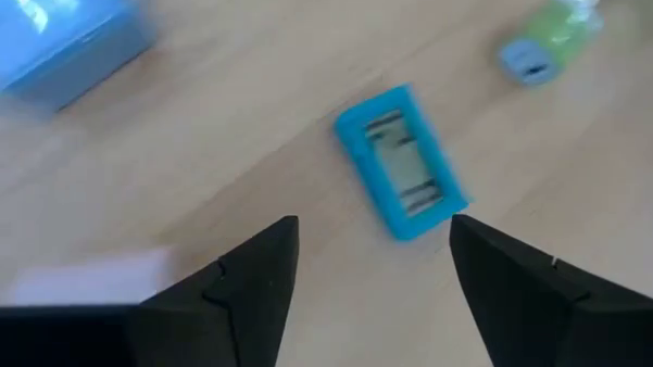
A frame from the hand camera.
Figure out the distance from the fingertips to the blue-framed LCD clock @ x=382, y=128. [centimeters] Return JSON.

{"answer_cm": 6.0}

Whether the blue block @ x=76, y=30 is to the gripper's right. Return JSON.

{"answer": false}

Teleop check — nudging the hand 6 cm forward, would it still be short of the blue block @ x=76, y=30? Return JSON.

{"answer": false}

